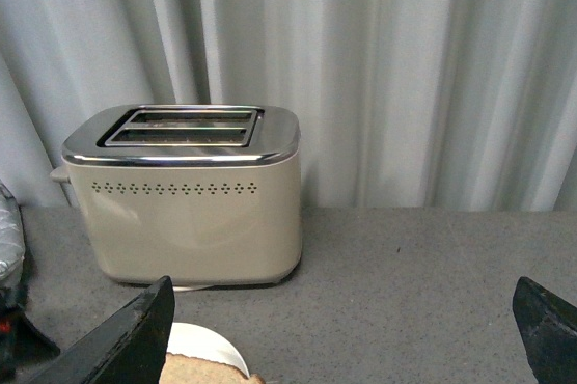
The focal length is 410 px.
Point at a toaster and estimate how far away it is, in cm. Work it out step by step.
Position in the image: (187, 189)
Edges: (77, 196), (299, 196)
Apparent size = 299 − 77 = 222 px
Actual size ≈ 23.4 cm
Depth = focal length × actual size ÷ apparent size = 410 × 23.4 ÷ 222 = 43.2 cm
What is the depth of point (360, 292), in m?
0.49
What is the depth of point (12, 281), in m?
0.49
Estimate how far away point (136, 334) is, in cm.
7.9
